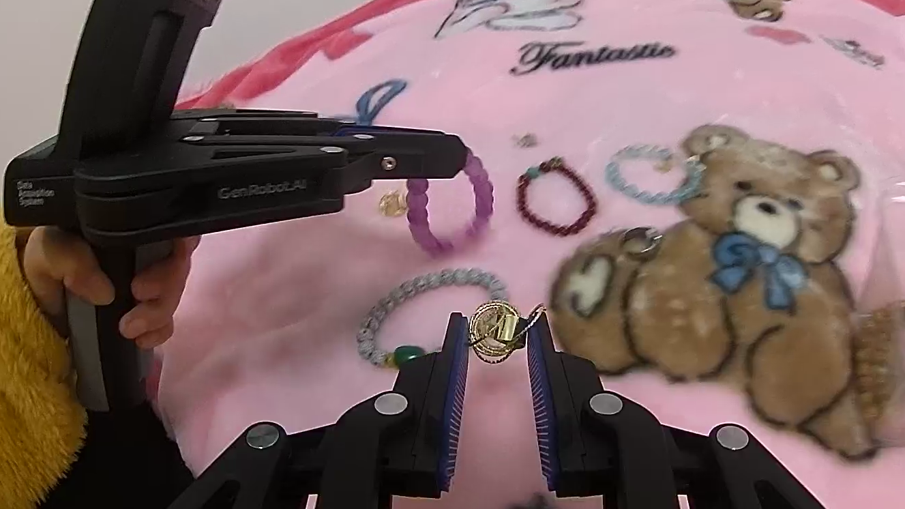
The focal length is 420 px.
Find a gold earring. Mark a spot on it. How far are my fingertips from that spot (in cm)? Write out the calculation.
Where the fingertips would meet: at (499, 339), depth ~ 12.9 cm
Gold earring: at (495, 332), depth ~ 14.0 cm
Ahead = object depth - fingertip depth = 14.0 - 12.9 = 1.1 cm
Right of the fingertips ~ -0.1 cm
Down from the fingertips ~ 0.1 cm
Distance = sqrt(ahead**2 + right**2 + down**2) = sqrt(1.1**2 + (-0.1)**2 + 0.1**2) = 1.1 cm
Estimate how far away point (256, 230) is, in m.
0.281
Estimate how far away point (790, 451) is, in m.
0.118
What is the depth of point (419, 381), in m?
0.092
